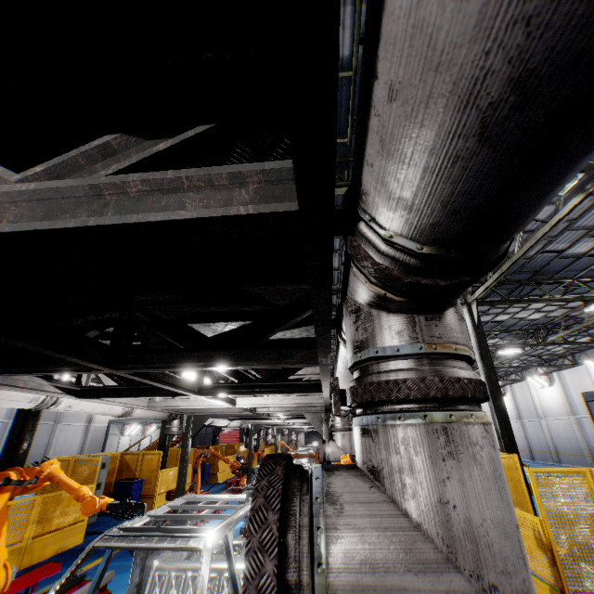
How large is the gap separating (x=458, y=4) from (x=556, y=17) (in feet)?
0.35

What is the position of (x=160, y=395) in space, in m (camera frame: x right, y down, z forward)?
(-2.14, 1.55, 4.65)

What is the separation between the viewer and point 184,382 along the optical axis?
13.8 ft

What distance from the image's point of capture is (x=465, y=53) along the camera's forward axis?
390mm

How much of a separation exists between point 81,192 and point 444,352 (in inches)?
52.5

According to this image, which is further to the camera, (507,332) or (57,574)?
(507,332)

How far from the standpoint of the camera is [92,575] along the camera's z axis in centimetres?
673

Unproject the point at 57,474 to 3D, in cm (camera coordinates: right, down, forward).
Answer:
(-355, 263, 440)

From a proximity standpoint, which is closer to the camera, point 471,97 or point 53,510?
point 471,97

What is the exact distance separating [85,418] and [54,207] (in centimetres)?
3694

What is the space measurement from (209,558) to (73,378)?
106 feet

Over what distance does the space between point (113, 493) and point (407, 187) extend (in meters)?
16.1

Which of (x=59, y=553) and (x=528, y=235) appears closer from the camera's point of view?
(x=59, y=553)

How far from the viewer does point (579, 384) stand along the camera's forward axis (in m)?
25.5

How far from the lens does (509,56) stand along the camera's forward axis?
0.37 m

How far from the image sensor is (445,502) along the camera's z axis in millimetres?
855

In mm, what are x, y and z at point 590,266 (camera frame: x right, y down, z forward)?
(12332, -1266, 12469)

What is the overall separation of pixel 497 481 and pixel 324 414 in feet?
25.4

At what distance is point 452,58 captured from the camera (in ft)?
1.32

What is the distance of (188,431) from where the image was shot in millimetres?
8328

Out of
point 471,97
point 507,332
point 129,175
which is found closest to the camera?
point 471,97

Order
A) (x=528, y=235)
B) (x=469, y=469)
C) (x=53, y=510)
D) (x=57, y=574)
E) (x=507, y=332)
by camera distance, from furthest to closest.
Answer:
1. (x=507, y=332)
2. (x=528, y=235)
3. (x=53, y=510)
4. (x=57, y=574)
5. (x=469, y=469)

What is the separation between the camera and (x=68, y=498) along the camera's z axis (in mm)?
8508
